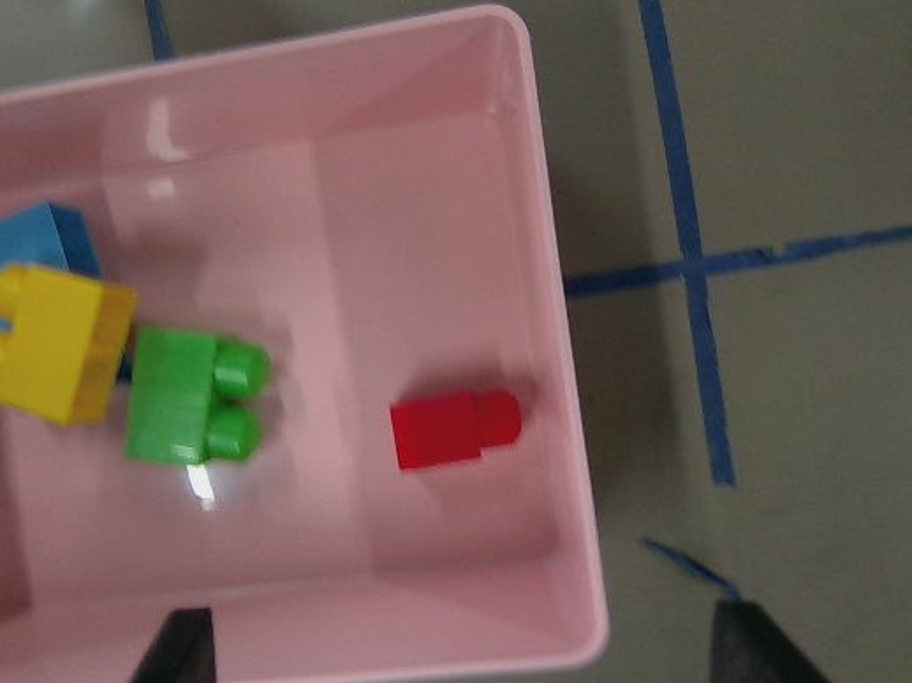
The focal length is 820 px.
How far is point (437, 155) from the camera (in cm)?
39.9
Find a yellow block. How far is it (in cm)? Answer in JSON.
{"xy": [48, 368], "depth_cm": 35.5}
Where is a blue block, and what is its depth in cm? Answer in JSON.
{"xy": [48, 233], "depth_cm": 39.1}
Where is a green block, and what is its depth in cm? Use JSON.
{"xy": [189, 374], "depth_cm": 37.8}
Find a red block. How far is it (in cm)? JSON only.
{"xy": [439, 430], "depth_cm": 36.9}
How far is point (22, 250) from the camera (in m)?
0.392
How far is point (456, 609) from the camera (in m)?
0.345
